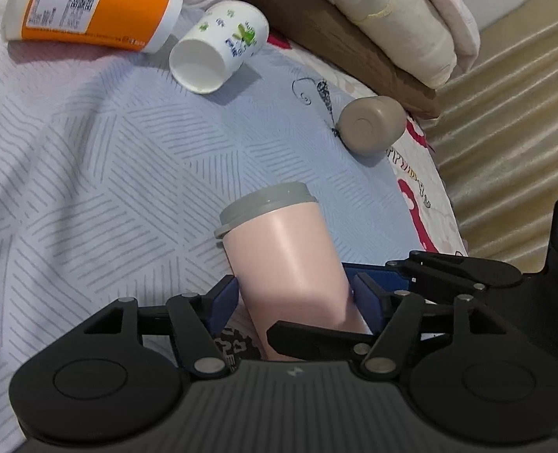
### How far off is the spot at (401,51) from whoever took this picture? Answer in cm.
About 50.6 centimeters

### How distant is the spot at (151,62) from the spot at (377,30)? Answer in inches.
About 18.1 inches

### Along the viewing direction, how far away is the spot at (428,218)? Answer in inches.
About 22.0 inches

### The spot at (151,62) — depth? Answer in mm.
About 205 millimeters

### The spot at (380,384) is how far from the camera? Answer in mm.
About 54 millimeters

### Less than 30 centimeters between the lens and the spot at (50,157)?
Yes

